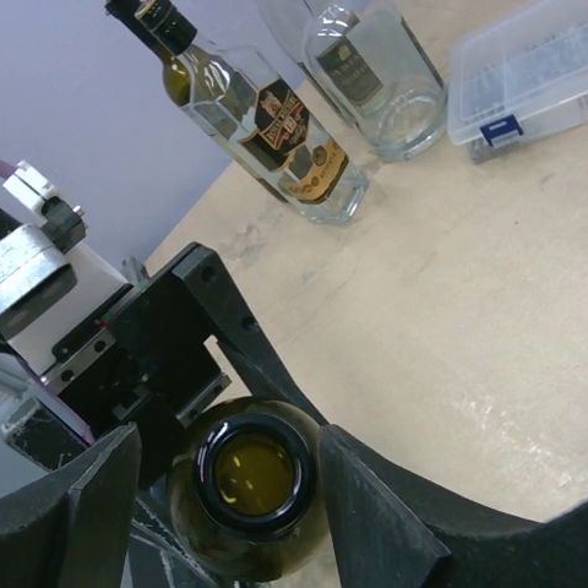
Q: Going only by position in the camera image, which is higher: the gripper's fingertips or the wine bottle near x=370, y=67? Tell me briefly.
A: The wine bottle near x=370, y=67 is higher in the camera image.
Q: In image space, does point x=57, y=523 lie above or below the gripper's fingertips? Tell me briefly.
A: Point x=57, y=523 appears below the gripper's fingertips in the image.
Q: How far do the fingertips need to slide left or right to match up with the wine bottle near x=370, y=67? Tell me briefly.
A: From here, 12.8 cm to the right.
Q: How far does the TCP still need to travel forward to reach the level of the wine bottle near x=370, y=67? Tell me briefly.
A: Approximately 40.8 cm.
